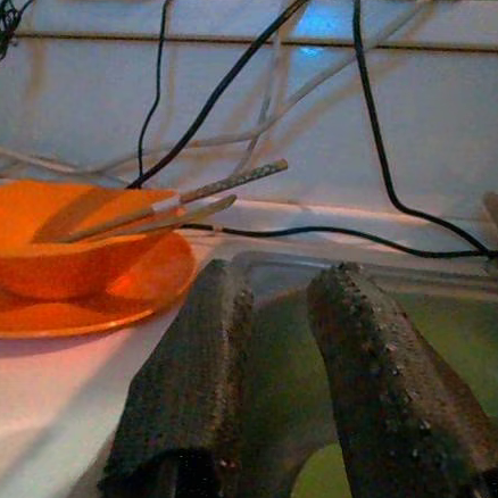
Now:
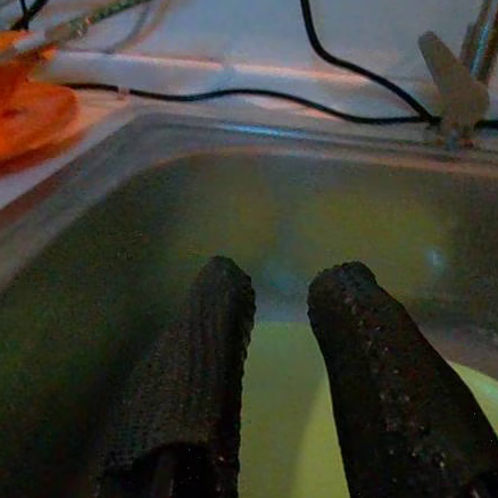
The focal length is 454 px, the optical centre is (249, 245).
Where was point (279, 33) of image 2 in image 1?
[352, 183]
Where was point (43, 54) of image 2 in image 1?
[176, 215]
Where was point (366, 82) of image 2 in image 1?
[429, 223]
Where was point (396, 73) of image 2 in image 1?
[454, 214]
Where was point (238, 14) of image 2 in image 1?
[317, 168]
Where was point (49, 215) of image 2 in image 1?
hidden
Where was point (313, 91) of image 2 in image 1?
[382, 229]
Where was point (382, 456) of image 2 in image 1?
on the gripper
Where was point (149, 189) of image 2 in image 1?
[258, 322]
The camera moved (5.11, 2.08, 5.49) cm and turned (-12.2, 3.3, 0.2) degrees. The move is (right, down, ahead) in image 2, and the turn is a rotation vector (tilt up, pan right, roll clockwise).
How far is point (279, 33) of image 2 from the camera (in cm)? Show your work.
In image 1: (352, 183)
Lens distortion: small
Without the rotation = (352, 183) rotated by (12.2, -3.3, -0.2) degrees = (329, 81)
Shift in x = 329 - 279 = 50 px
Pixels from centre = 329 - 249 = 80 px
Depth = (focal length * move right - pixels from centre * move ahead) / shift = (454 * 5.11 - 80 * 5.49) / 50 = (2319.94 - 439.2) / 50 = 1880.74 / 50 = 37.6 cm
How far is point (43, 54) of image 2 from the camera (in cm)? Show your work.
In image 1: (176, 215)
Lens distortion: small
Without the rotation = (176, 215) rotated by (12.2, -3.3, -0.2) degrees = (145, 114)
Shift in x = 145 - 43 = 102 px
Pixels from centre = 145 - 249 = -104 px
Depth = (focal length * move right - pixels from centre * move ahead) / shift = (454 * 5.11 - (-104) * 5.49) / 102 = (2319.94 - (-570.96)) / 102 = 2890.9 / 102 = 28.3 cm
